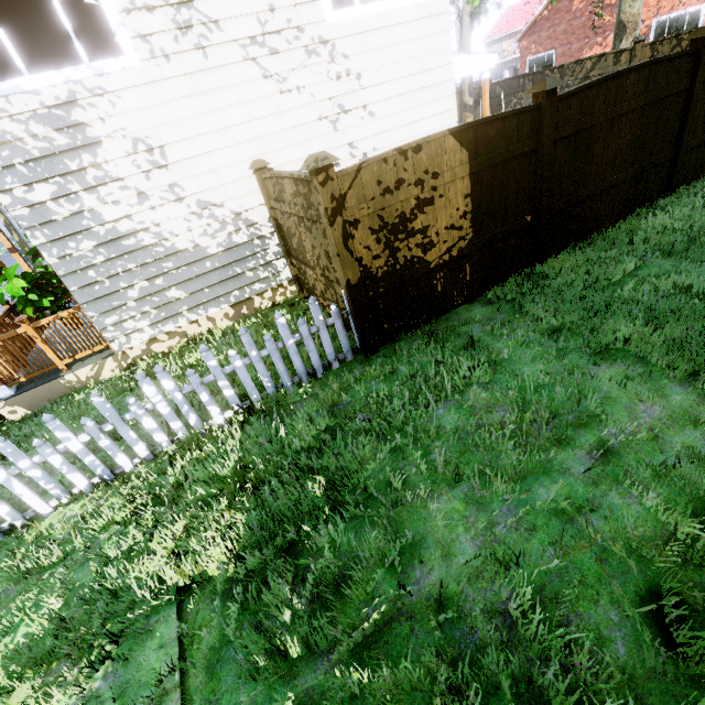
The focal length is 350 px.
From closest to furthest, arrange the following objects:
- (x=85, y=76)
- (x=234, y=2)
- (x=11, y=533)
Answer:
(x=11, y=533) → (x=85, y=76) → (x=234, y=2)

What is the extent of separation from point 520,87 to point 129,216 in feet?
53.6

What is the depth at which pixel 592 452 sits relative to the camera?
3018 millimetres

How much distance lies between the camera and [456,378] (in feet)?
12.9

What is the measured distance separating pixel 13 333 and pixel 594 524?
26.4 feet

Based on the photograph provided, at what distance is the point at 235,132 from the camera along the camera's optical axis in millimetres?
5797

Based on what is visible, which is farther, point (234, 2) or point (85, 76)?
point (234, 2)

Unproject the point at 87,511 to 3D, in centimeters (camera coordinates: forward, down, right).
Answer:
(388, 175, -292)

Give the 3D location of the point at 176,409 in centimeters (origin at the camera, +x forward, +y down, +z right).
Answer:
(518, 83, -258)

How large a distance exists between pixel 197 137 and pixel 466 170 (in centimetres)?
422

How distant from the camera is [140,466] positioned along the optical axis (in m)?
4.11

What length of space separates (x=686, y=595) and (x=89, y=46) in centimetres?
1162

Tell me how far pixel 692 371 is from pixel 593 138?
3866mm

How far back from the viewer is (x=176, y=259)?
6.17m

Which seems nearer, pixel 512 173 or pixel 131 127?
pixel 512 173

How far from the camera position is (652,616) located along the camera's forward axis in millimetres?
2104

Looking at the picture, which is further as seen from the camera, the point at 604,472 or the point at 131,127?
the point at 131,127

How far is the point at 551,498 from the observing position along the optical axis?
2.68 m

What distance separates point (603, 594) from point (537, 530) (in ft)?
1.61

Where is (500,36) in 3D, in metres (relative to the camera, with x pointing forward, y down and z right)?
(50.25, -44.99, 21.12)

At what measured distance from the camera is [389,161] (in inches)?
158

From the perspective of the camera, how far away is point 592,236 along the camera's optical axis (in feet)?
20.2

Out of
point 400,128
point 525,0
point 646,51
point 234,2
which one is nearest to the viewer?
point 234,2
